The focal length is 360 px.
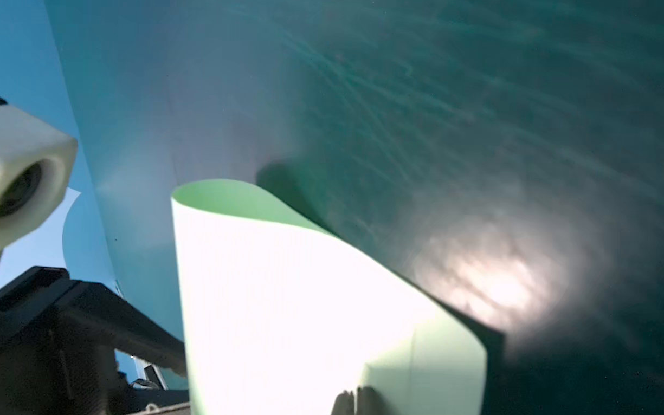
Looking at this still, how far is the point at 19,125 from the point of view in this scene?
0.353 feet

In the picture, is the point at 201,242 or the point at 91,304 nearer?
the point at 201,242

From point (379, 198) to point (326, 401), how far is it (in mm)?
59

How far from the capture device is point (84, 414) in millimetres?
152

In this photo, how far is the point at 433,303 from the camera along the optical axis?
0.222 feet

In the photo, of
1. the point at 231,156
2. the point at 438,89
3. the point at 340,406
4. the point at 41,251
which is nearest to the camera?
the point at 438,89

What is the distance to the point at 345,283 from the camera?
87 millimetres

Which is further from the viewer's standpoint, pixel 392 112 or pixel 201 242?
pixel 201 242

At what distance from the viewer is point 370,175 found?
7.4cm

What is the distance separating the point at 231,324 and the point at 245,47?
73mm

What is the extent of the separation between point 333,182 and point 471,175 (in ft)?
0.115

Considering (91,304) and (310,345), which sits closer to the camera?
(310,345)

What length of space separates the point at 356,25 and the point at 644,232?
2.10 inches

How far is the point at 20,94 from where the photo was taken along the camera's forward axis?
1.659 feet

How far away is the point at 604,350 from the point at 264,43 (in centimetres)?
9.0

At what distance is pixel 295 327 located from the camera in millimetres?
100

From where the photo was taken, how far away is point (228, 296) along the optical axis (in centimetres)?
10.5

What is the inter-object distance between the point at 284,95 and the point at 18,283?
14.0 centimetres

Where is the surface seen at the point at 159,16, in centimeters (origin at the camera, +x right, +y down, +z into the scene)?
(-7.0, -7.2, 15.0)

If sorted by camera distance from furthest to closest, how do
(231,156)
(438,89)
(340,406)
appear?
(231,156)
(340,406)
(438,89)

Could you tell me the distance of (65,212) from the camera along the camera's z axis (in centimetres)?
57.2

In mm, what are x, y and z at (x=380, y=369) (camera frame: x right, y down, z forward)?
(11, 35, 84)

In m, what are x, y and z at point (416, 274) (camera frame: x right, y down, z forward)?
(0.017, 0.012, 0.070)
